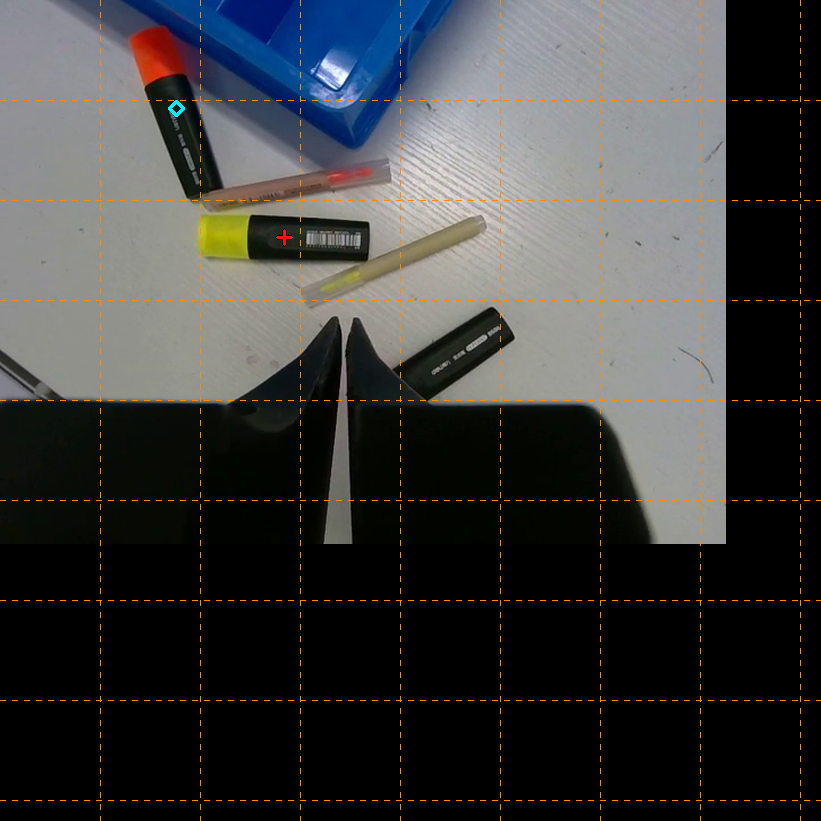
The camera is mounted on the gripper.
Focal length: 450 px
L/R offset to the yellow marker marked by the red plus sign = Left by 42 millimeters
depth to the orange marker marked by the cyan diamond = 271 millimeters
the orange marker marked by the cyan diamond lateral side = Left
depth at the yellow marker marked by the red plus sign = 267 millimeters
